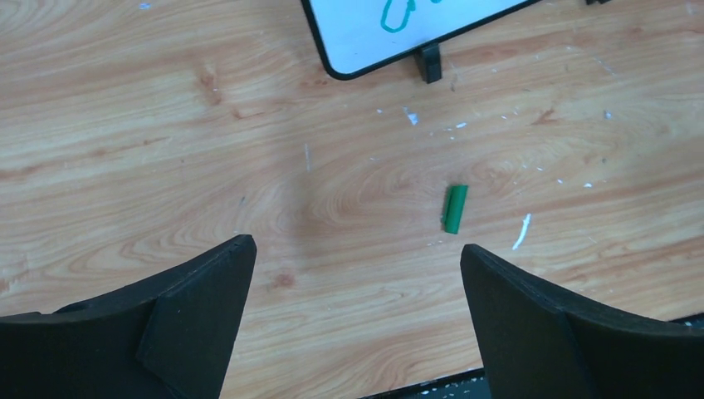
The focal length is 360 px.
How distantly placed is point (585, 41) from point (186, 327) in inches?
14.32

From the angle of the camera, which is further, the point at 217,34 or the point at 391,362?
the point at 391,362

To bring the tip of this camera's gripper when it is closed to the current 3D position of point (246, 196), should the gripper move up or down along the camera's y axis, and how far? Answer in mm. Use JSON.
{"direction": "up", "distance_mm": 24}

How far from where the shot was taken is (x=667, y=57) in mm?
310

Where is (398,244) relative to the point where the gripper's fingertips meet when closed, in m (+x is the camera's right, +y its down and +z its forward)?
(0.035, 0.017, 0.154)

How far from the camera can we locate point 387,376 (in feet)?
1.012

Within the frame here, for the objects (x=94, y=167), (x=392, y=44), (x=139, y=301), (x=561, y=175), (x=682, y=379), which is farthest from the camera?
(x=561, y=175)

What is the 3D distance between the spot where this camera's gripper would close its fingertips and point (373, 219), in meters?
0.152

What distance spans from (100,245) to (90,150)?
0.254ft

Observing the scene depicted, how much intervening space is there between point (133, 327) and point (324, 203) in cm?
22.9

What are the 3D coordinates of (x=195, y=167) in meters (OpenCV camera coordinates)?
(-0.132, -0.029, 0.290)

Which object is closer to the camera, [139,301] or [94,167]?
[139,301]

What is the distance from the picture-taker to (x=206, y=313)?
10.3 cm

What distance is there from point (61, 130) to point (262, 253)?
0.186 metres

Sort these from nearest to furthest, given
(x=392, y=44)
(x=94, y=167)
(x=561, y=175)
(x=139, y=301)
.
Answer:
(x=139, y=301)
(x=392, y=44)
(x=94, y=167)
(x=561, y=175)

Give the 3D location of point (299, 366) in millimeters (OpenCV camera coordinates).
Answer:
(-50, 139, 303)

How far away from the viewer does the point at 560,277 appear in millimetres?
314

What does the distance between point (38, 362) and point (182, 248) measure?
0.853 feet

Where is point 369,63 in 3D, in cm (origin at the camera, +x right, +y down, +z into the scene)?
(0.9, -10.4, 26.7)

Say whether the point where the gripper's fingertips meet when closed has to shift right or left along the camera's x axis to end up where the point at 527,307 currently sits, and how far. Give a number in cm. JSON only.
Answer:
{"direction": "right", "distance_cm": 4.3}

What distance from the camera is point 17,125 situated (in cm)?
28.0

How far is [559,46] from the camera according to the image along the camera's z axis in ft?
0.997

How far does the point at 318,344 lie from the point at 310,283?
5.3 centimetres

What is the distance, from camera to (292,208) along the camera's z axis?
296 mm

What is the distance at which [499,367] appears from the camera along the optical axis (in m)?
0.107

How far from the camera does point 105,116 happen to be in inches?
11.16

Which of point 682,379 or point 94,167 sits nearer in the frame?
point 682,379
